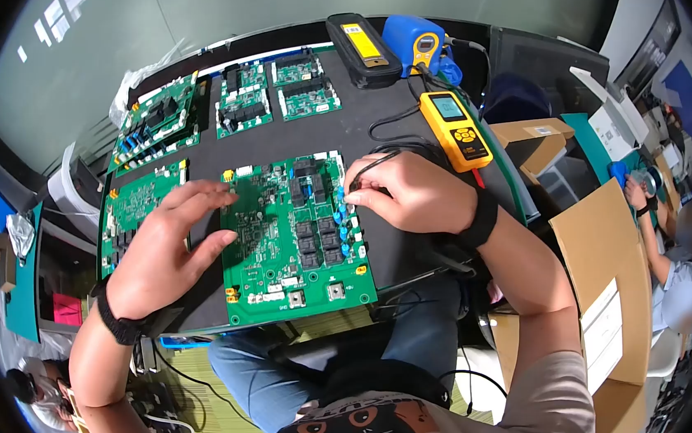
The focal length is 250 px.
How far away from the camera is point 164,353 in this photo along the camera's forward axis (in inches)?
30.73

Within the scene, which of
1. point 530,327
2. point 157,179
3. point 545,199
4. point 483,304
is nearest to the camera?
point 530,327

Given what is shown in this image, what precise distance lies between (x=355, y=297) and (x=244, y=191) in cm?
19.5

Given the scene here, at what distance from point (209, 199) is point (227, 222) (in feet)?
0.352

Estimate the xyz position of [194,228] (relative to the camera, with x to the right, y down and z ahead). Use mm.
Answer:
(-203, 17, 297)

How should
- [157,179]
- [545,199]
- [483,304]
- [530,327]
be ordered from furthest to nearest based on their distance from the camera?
[545,199]
[483,304]
[157,179]
[530,327]

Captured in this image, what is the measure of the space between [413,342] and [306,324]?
0.613 m

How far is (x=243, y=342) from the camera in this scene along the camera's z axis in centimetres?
58.7

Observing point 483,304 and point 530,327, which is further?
point 483,304

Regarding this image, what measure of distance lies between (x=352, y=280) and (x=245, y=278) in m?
0.126

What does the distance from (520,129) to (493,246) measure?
43.4cm

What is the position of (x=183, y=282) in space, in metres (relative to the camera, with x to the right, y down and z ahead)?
(-0.137, 0.056, 0.175)

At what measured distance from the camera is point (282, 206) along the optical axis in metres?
0.311

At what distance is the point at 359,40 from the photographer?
39.2cm

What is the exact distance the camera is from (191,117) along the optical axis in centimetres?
36.0

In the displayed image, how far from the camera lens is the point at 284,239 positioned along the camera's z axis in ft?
0.970

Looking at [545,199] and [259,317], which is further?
[545,199]

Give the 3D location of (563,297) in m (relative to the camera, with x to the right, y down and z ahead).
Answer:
(0.264, 0.101, 0.210)

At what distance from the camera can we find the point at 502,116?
1.662 ft

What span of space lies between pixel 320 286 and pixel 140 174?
0.363 m

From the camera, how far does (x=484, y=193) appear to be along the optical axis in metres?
0.338

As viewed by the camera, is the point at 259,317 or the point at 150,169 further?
the point at 150,169

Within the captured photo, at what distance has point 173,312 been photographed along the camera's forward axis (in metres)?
0.199
